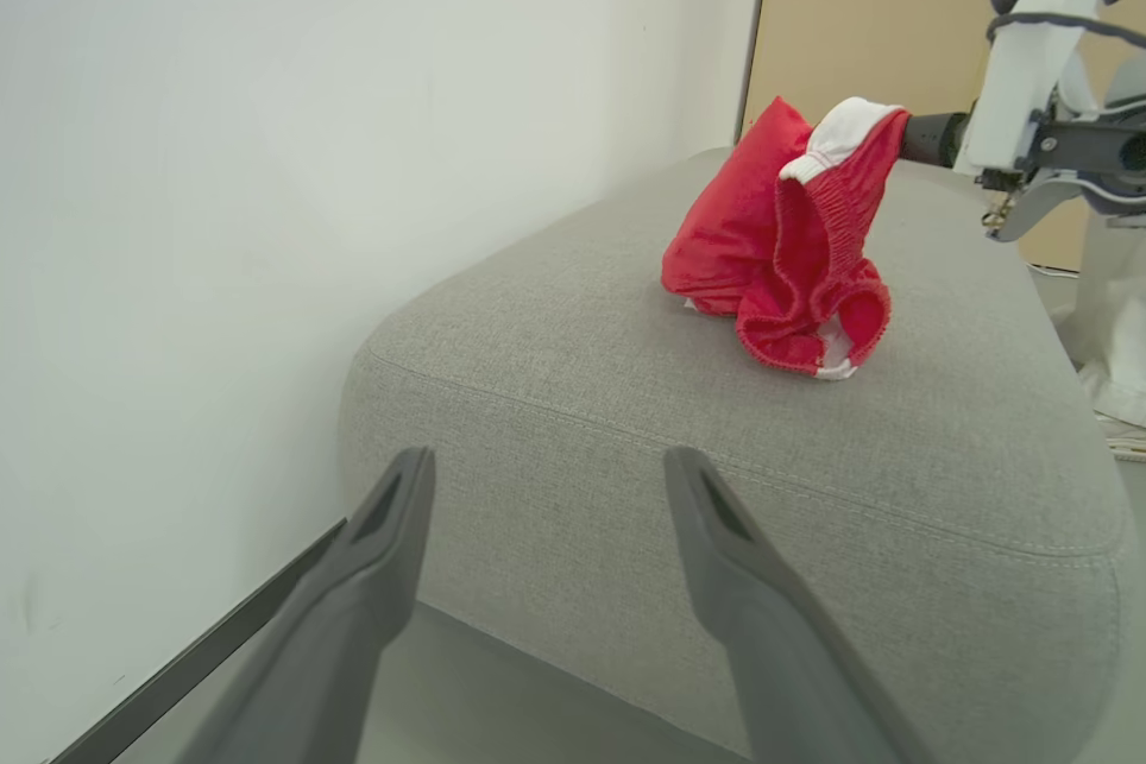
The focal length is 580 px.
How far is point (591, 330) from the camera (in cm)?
40.2
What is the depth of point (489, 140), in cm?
69.4
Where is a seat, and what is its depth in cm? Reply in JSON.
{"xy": [751, 472], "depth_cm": 31.8}
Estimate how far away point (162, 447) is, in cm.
45.0
